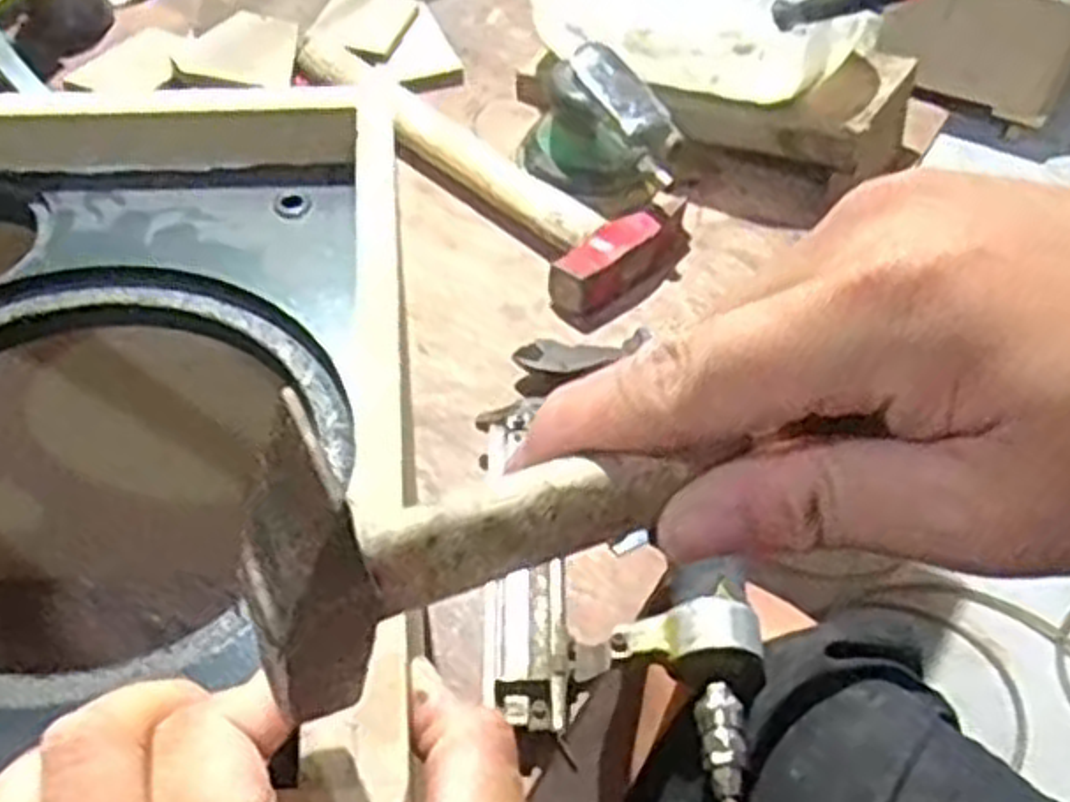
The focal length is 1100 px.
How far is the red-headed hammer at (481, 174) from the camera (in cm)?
84.4
